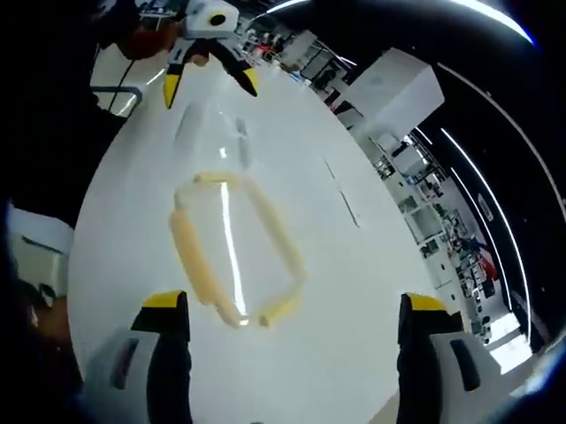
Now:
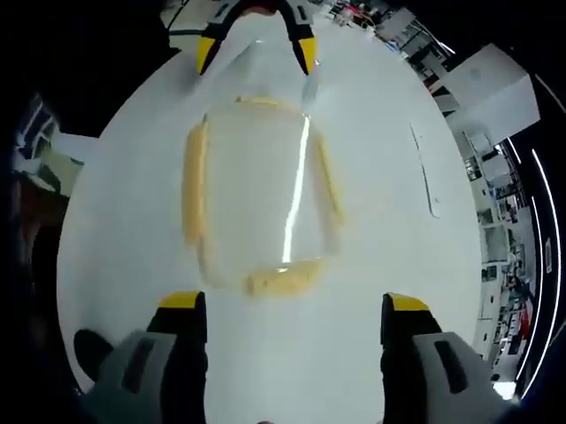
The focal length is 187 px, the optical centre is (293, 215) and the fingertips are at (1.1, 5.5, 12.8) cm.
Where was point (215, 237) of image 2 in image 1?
[229, 295]
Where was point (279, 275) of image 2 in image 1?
[274, 310]
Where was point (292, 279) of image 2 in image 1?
[282, 310]
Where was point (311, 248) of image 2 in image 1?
[287, 285]
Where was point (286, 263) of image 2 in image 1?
[275, 300]
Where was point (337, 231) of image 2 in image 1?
[299, 267]
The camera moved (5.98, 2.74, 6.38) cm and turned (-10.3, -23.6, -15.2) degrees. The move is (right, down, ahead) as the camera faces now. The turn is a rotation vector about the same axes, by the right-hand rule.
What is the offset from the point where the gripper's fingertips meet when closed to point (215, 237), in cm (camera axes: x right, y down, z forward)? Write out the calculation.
Same point in image 1: (229, 295)
Lens distortion: too large to triangulate
Depth by eye ≈ 15.4 cm
Right of the camera ≈ -6.9 cm
Down from the camera ≈ 1.9 cm
Offset = (right, down, depth) - fingertips = (-6.9, 1.9, 15.4) - (1.1, 5.5, 12.8) = (-8.0, -3.6, 2.6) cm
Would closing now pinch that exact spot? no
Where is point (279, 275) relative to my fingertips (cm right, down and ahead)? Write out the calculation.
Same point in image 1: (274, 310)
Lens distortion: too large to triangulate
Depth by eye ≈ 16.8 cm
Right of the camera ≈ -1.3 cm
Down from the camera ≈ 5.6 cm
Offset = (right, down, depth) - fingertips = (-1.3, 5.6, 16.8) - (1.1, 5.5, 12.8) = (-2.4, 0.1, 4.0) cm
Would closing now pinch that exact spot? no
